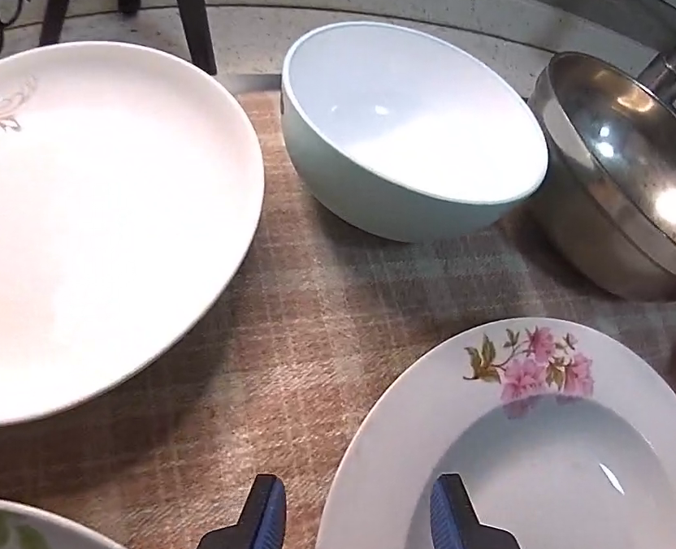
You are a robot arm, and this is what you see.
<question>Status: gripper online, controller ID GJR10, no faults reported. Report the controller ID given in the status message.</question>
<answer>The controller ID is GJR10.</answer>
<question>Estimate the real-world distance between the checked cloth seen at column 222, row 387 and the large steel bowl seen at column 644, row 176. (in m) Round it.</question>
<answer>0.26 m</answer>
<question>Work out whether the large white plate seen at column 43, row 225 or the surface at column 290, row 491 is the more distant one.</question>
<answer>the large white plate seen at column 43, row 225</answer>
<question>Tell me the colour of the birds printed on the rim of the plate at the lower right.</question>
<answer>They are pink flowers, not birds.</answer>
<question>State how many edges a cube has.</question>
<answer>A cube has 12 edges.</answer>
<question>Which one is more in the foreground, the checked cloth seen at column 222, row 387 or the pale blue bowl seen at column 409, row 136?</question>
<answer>the checked cloth</answer>
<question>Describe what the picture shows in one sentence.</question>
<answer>Several plates, a pale bowl and a shiny metal bowl sit on a brownish plaid cloth, with two gripper fingers at the bottom edge.</answer>
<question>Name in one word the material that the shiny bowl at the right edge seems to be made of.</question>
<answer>Metal</answer>
